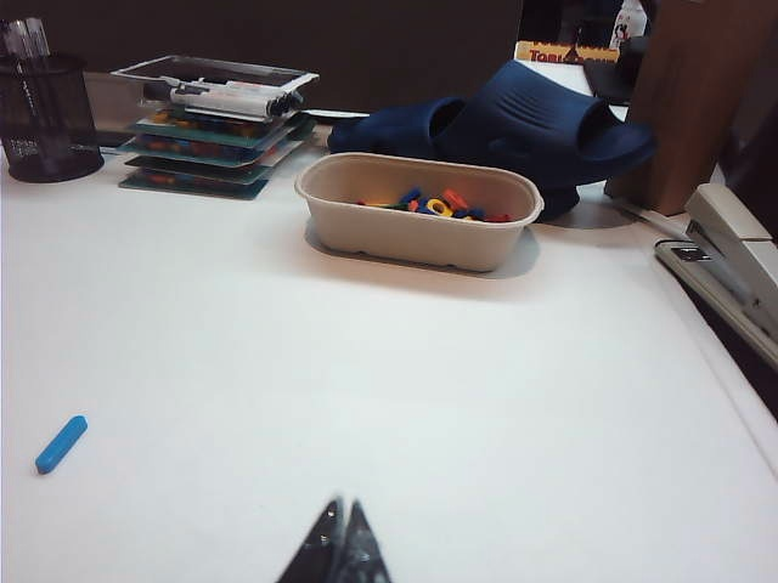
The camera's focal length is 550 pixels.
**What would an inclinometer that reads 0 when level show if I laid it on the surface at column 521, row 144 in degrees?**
79°.

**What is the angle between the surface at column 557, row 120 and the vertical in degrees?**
63°.

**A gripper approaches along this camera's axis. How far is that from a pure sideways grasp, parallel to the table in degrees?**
33°.

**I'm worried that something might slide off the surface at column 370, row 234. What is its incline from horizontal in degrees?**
74°.

